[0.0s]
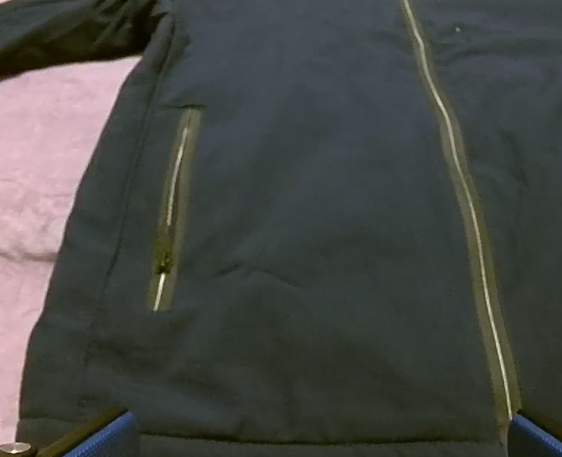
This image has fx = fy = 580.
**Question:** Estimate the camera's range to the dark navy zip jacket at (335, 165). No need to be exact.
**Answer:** Roughly 357 mm.

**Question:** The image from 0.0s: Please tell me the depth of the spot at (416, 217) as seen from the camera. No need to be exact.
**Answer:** Roughly 332 mm.

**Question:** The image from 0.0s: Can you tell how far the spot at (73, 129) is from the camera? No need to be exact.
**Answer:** Roughly 426 mm.

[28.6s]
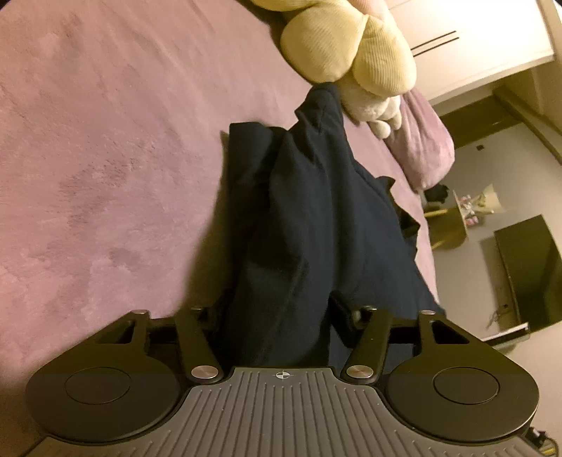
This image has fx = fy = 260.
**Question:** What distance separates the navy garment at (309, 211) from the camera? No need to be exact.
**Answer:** Roughly 141 mm.

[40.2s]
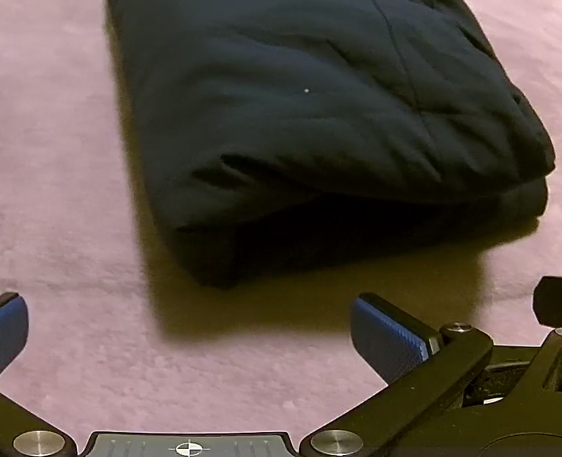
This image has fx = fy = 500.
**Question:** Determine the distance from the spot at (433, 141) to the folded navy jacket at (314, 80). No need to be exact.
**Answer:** Roughly 63 mm.

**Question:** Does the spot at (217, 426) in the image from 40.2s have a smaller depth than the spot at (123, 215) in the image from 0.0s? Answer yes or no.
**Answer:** Yes.

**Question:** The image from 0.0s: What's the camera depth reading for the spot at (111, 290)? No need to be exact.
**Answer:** Roughly 297 mm.

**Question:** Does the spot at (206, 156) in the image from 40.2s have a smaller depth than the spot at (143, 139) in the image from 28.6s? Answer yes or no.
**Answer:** No.

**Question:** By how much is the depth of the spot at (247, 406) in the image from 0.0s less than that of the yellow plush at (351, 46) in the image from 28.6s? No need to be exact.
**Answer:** 137 mm.

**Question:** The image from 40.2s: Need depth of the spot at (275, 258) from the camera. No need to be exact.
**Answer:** Roughly 277 mm.

